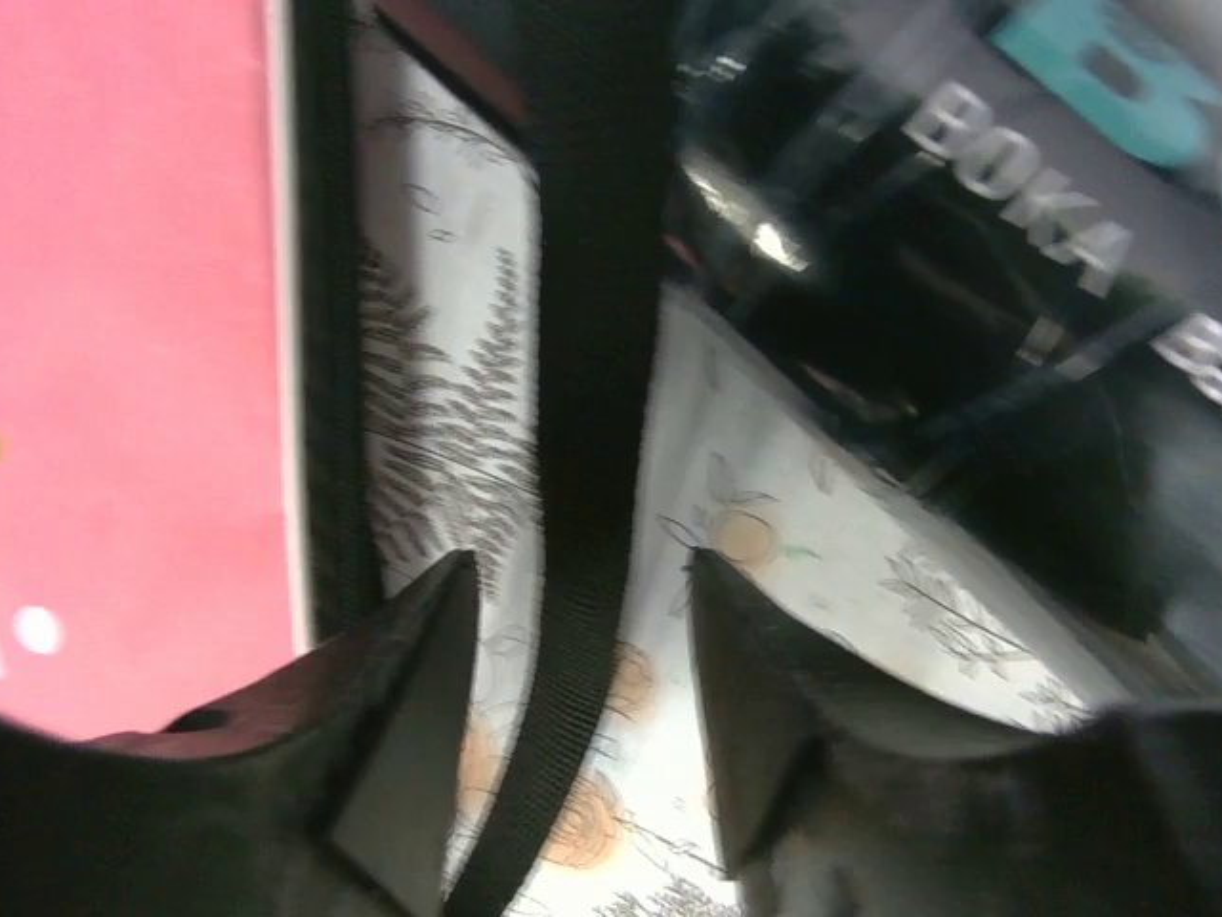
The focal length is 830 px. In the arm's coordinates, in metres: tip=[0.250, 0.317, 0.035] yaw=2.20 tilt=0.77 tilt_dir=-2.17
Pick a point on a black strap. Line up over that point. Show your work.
Black strap: at (592, 42)
Where the gripper would land: (616, 539)
Offset right in the picture ≈ 0.014 m (as if seen from straight overhead; perspective puts the point's pixel left of the landing spot)
Offset up in the picture ≈ 0.077 m
Picture right, in the arm's axes = (cos(yaw), sin(yaw)) = (cos(2.20), sin(2.20)) = (-0.589, 0.808)
Picture up, in the arm's axes = (-sin(yaw), cos(yaw)) = (-0.808, -0.589)
Move = offset right * picture right + offset up * picture up = 0.014 * (-0.589, 0.808) + 0.077 * (-0.808, -0.589) = (-0.070, -0.034) m
New position = tip + move = (0.250, 0.317) + (-0.070, -0.034) = (0.180, 0.283) m
Distance to move = sqrt((-0.070)^2 + (-0.034)^2) = 0.078 m
Lined up already (within 0.02 m)? 0.078 >= 0.02, so no
